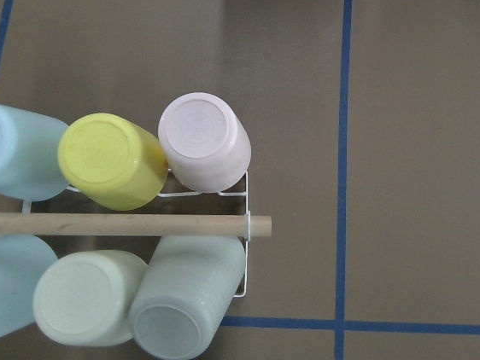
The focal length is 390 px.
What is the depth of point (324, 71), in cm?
46.9
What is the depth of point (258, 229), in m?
0.25
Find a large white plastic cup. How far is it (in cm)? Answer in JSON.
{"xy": [194, 274], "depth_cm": 26.6}
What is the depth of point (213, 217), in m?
0.26
